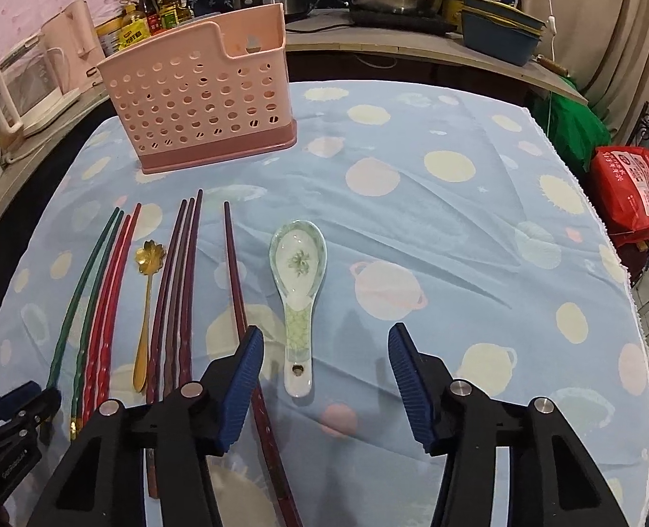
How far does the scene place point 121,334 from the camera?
0.570 ft

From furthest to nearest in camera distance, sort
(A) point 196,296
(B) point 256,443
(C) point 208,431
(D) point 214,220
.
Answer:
(D) point 214,220, (A) point 196,296, (B) point 256,443, (C) point 208,431

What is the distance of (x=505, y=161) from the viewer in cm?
26.3

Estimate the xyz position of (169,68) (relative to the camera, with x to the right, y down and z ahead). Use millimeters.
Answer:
(-139, -173, 193)

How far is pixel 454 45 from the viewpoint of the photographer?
0.499 meters

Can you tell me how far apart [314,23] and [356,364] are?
84.5 centimetres

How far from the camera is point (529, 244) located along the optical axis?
0.198 m

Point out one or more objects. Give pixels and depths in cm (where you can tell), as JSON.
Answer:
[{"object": "white kettle", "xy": [34, 82]}, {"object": "lone maroon chopstick", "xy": [239, 311], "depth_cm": 17.9}, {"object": "ceramic spoon", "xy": [299, 283], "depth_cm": 18.8}, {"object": "red bag", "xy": [634, 187]}]

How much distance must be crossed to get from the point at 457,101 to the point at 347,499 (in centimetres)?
46.4

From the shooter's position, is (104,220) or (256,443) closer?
(256,443)

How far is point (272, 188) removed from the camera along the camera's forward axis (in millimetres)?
246

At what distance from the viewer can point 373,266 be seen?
0.196 m

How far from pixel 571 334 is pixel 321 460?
7.46 inches

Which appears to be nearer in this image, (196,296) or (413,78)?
(196,296)

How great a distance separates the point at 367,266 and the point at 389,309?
0.112 feet

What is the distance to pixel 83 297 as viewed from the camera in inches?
7.52

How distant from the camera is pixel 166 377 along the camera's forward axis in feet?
0.507

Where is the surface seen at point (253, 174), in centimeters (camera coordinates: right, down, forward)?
(-6.6, -8.2, 25.9)
